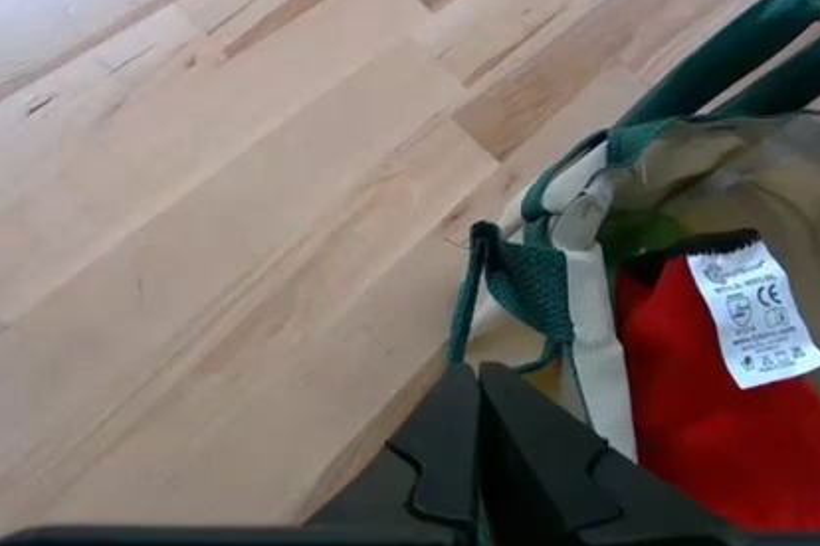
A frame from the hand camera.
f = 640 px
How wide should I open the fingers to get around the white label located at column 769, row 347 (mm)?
~22 millimetres.
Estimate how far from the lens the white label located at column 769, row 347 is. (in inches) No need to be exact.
~6 inches.
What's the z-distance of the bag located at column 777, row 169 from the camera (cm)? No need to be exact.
~21 centimetres.
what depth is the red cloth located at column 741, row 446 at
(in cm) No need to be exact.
~18 centimetres.
